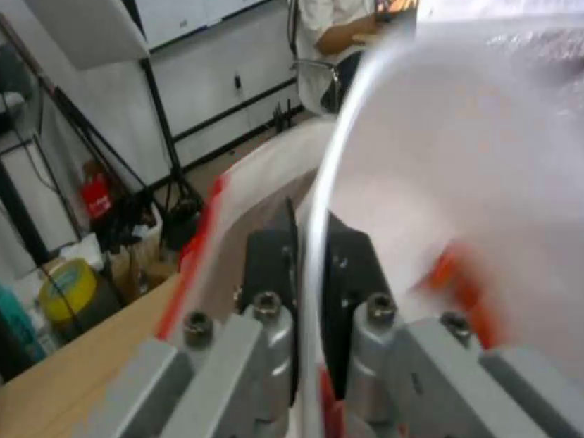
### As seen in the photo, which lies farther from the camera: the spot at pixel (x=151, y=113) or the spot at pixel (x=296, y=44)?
The spot at pixel (x=151, y=113), by depth.

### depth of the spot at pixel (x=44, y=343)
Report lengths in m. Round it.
About 0.8 m from the camera.

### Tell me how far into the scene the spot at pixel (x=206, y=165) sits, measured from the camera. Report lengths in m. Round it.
Close to 2.8 m.

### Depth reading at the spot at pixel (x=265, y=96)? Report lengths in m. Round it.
The camera is 3.0 m from the spot at pixel (x=265, y=96).

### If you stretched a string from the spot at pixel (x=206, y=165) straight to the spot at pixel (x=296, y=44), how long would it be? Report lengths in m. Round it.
The distance is about 1.2 m.

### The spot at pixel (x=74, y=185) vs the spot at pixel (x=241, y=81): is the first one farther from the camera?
no

